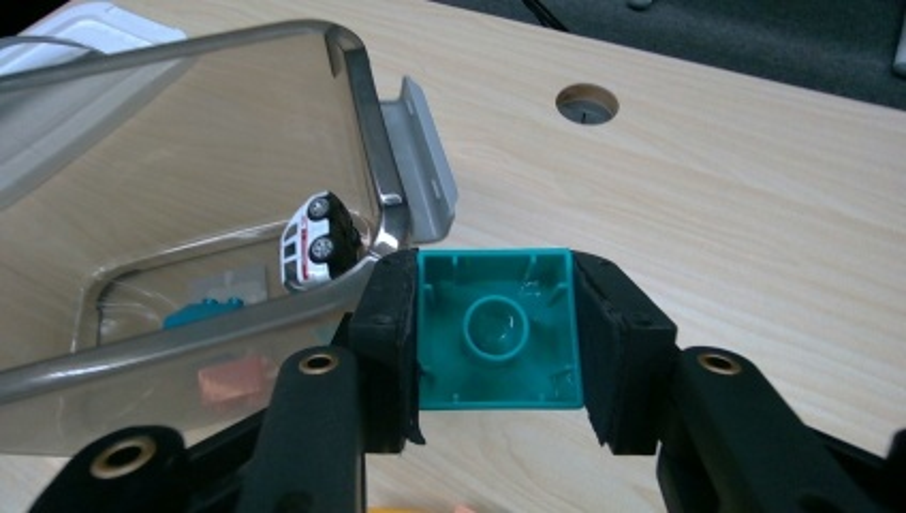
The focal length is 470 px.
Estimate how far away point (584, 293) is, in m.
0.087
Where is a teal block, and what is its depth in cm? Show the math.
Pixel: (496, 325)
Edges: (500, 251), (500, 407)
Apparent size = 407 - 251 = 156 px
True size ≈ 3.1 cm
Distance from the camera = focal length · true size / apparent size = 470 · 3.1 / 156 = 9.3 cm
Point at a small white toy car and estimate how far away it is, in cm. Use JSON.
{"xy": [317, 242], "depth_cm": 25.9}
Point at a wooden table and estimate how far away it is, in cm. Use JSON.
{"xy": [748, 214], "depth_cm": 31.2}
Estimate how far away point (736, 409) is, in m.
0.059
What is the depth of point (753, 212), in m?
0.313
